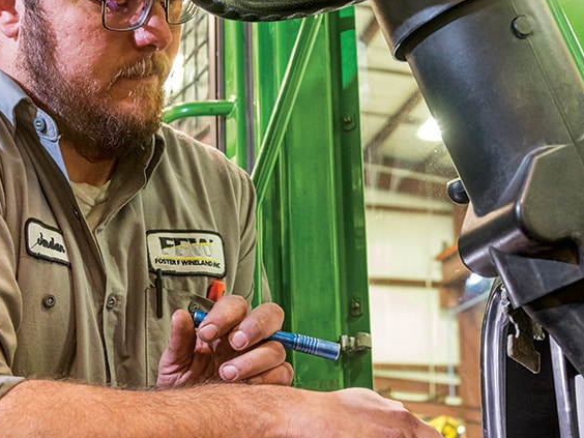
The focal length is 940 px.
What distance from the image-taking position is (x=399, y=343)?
2245 mm

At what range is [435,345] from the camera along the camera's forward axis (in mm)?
2634

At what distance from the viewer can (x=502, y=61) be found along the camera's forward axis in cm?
81

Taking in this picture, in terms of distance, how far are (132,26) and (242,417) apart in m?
0.72

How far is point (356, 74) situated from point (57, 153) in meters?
0.68

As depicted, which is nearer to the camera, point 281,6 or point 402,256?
point 281,6

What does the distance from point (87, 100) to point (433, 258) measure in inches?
45.2

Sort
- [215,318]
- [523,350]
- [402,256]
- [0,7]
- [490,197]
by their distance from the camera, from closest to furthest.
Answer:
[490,197] → [523,350] → [215,318] → [0,7] → [402,256]

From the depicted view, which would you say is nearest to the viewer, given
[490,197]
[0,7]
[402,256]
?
[490,197]

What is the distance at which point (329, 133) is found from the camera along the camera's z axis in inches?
72.9

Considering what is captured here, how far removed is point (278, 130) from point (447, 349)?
100 cm

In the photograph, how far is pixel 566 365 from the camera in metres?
0.90

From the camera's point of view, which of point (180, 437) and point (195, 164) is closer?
point (180, 437)

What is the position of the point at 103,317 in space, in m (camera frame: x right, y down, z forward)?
(-0.29, 0.15, 1.45)

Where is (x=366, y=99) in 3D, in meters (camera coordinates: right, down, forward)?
(0.16, -0.25, 1.98)

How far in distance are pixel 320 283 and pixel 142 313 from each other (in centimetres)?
40

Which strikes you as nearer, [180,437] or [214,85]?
[180,437]

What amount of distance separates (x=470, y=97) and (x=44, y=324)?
78 centimetres

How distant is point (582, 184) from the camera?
768mm

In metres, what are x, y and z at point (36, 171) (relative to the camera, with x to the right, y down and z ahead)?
(-0.38, -0.07, 1.44)

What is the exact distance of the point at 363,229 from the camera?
1.83 meters

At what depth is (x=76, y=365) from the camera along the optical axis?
138 cm

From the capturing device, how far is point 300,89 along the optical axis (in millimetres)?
1861
